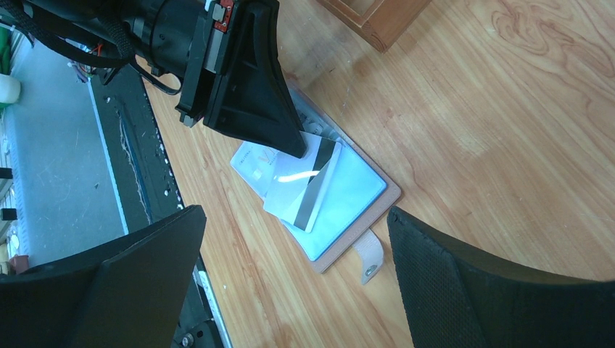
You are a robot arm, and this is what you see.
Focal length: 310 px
What distance separates the spot at pixel (407, 143) from the camera in cm? Round it. Say it as you would aloud.
=> Twenty-five centimetres
From where this photo was taken, how far away is the spot at pixel (333, 264) in cm? Round it. Say it as you would aloud.
=> Twenty-seven centimetres
Would the spot at pixel (454, 292) be farther from the viewpoint than the spot at pixel (341, 262)? (Y/N)
=> N
From the camera, how far is the spot at pixel (16, 242) in cm? Round it. Say it as you would aloud.
=> Sixty-seven centimetres
Can you tell how far the spot at pixel (98, 187) is from the camera in cm? Round it. Say it as you would aloud.
=> Fifty centimetres
Estimate depth: the spot at pixel (270, 41). Answer in cm. Round it. Say it as you would aloud.
=> Twenty-three centimetres
Based on this photo, what's the distance between the spot at pixel (270, 41) and the spot at pixel (341, 262) in cm? Round it. Say it as you would aloud.
=> Nineteen centimetres
